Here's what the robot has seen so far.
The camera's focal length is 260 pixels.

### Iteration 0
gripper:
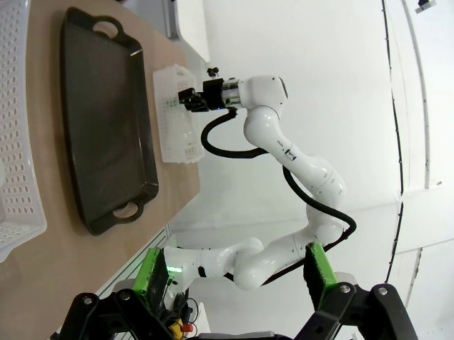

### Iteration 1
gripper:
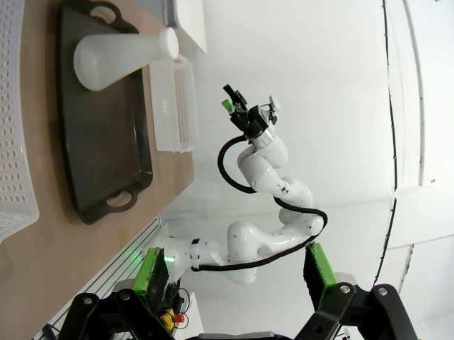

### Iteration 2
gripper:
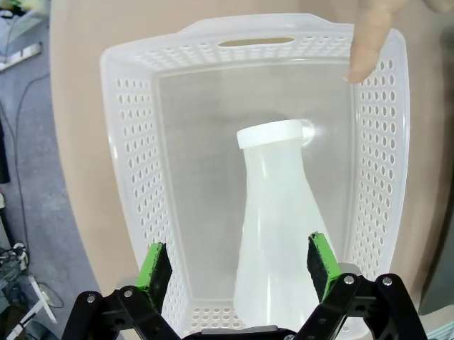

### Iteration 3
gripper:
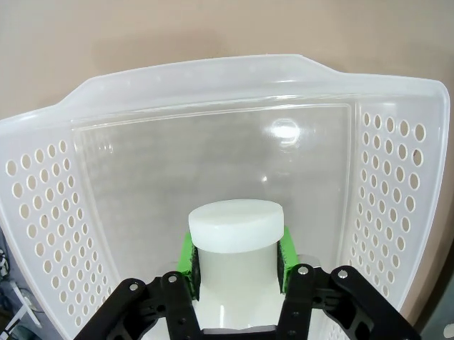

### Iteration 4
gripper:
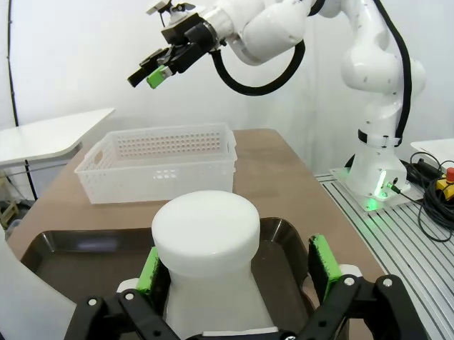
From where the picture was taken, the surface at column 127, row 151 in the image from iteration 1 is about 22 in away.
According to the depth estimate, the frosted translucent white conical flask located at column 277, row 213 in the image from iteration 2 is 7 in from the camera.
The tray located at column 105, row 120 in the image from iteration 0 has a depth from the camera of 18 in.
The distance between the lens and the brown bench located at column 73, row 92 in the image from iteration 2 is 9 in.
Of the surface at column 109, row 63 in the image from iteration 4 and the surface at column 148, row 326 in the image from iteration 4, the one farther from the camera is the surface at column 109, row 63 in the image from iteration 4.
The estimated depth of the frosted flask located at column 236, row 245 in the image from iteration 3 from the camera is 5 in.
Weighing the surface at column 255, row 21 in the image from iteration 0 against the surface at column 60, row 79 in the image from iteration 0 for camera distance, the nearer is the surface at column 60, row 79 in the image from iteration 0.
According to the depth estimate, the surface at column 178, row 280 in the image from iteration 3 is 4 in from the camera.
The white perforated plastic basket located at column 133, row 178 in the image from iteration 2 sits 7 in from the camera.
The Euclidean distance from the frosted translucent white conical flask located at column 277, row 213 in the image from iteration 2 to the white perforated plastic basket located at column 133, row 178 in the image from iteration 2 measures 4 in.
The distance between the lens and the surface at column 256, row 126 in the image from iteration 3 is 6 in.
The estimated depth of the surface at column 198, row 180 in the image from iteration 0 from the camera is 42 in.
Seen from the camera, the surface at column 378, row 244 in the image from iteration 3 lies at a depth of 5 in.
